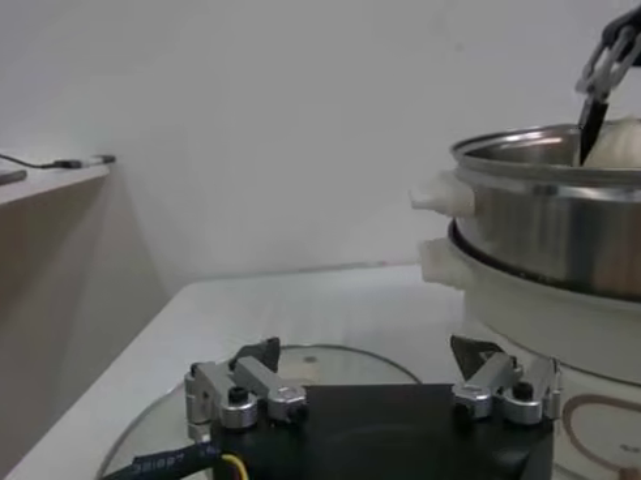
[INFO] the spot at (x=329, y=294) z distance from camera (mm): 632
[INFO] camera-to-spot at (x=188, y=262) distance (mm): 742
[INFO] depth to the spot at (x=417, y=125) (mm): 633
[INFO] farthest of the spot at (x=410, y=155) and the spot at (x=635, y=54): spot at (x=410, y=155)
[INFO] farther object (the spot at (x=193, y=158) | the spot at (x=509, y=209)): spot at (x=193, y=158)
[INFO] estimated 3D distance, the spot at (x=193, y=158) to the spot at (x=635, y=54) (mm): 573
